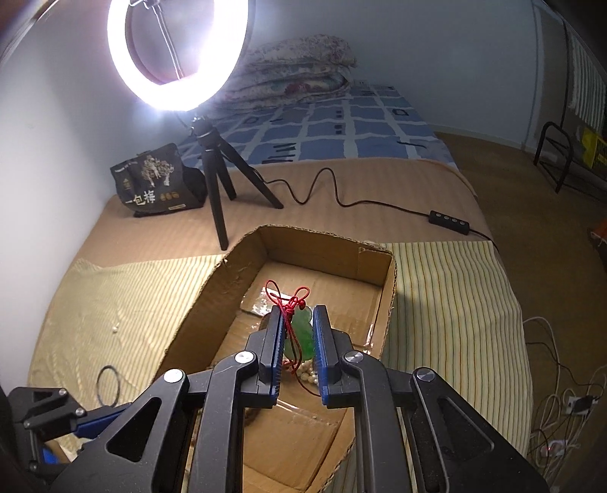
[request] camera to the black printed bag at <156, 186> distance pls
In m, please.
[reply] 0.414
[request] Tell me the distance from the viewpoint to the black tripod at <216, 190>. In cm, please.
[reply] 31.9
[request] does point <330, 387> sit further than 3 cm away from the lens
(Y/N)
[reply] Y
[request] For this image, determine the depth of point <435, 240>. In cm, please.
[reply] 29.2
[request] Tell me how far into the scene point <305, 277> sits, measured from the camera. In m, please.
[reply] 0.282
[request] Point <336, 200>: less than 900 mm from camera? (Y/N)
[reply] Y
